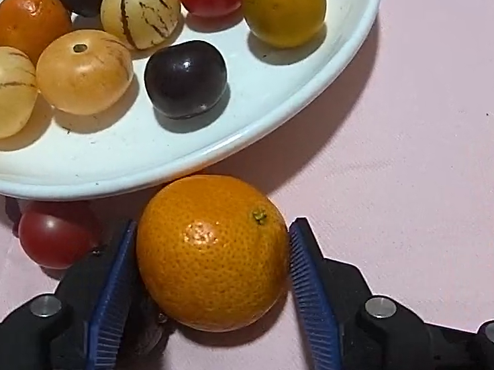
From the point of view of a person staring straight into this camera, is the white plate at pixel (x=121, y=149) toward their right or left?
right
Were the two exactly the same model, which would appear bigger in this gripper's view, the dark fruit at pixel (x=188, y=74) or the yellow fruit at pixel (x=211, y=249)?
the yellow fruit
To make 'the yellow fruit at pixel (x=211, y=249) is ___ the camera than the dark fruit at pixel (x=188, y=74)' true, which would you put in the blank, closer to or farther from?
closer to
The white plate at pixel (x=121, y=149) lands on which side, right or left, if the image is flipped top-to-bottom?
left
